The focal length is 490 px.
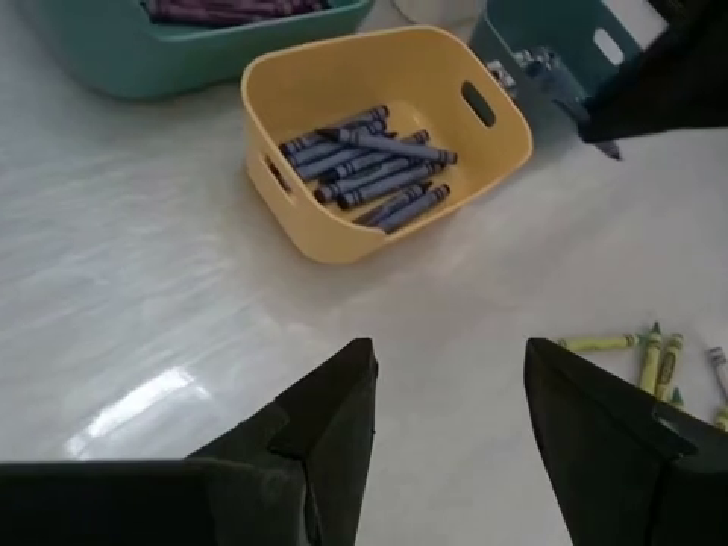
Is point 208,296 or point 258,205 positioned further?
point 258,205

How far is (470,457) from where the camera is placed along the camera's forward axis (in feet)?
0.821

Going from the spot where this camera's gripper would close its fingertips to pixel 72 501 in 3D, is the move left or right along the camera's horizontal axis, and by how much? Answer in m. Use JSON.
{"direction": "left", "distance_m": 0.041}

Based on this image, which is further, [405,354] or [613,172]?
[613,172]

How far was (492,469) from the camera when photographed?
0.251 metres

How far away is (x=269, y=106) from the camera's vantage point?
0.857ft

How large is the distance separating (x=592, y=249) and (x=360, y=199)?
7.48 inches

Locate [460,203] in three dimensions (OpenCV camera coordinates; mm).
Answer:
(53, -38, 266)

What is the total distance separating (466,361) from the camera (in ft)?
0.902

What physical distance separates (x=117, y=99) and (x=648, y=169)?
42.9cm

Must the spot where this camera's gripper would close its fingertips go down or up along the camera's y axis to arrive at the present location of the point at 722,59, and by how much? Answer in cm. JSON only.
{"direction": "up", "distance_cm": 10.8}

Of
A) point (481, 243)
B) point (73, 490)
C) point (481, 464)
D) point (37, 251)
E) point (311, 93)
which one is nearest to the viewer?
point (73, 490)

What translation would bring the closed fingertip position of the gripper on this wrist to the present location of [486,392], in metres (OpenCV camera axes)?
(0.050, 0.047, 0.163)

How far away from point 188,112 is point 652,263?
0.355 metres

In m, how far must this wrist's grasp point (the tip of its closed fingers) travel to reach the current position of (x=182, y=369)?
0.151

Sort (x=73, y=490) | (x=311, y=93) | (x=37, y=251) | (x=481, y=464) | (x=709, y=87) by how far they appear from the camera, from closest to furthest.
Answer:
(x=73, y=490)
(x=709, y=87)
(x=37, y=251)
(x=481, y=464)
(x=311, y=93)

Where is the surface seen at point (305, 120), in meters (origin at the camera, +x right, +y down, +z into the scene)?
(-0.033, -0.089, 0.291)

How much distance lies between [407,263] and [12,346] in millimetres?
189

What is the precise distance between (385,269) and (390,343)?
0.045 metres

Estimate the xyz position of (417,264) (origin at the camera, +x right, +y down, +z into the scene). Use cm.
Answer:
(3.3, -0.5, 29.3)

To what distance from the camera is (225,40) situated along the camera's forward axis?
0.822 feet

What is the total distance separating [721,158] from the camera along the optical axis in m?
0.506

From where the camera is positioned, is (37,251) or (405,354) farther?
(405,354)

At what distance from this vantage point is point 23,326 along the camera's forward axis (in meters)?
0.206

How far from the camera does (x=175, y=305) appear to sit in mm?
233

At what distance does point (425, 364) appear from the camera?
264 millimetres

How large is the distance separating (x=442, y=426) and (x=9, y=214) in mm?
222
